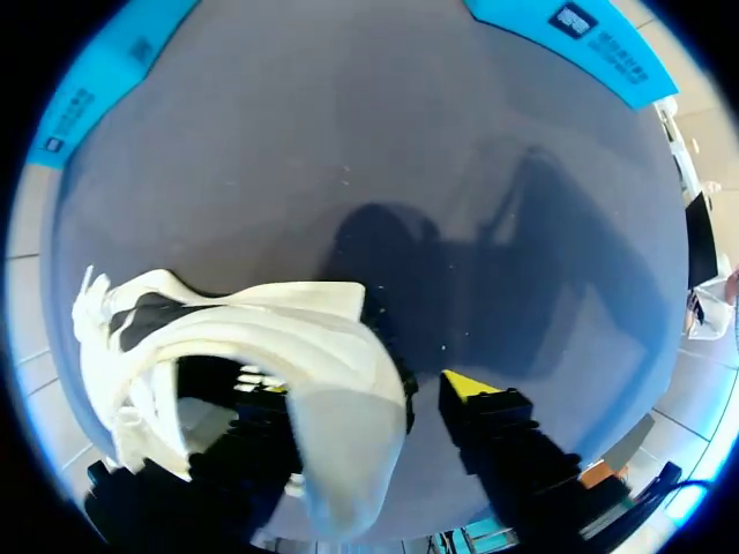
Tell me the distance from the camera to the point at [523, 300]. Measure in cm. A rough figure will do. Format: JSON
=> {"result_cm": 16}
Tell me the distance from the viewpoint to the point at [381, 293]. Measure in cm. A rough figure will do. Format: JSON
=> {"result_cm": 15}
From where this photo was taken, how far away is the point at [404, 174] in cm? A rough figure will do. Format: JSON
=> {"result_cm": 14}
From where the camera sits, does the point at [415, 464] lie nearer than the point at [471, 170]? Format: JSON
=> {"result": false}
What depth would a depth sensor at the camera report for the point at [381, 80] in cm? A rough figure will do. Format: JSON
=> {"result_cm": 13}
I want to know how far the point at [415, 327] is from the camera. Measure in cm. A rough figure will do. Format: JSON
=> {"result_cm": 16}
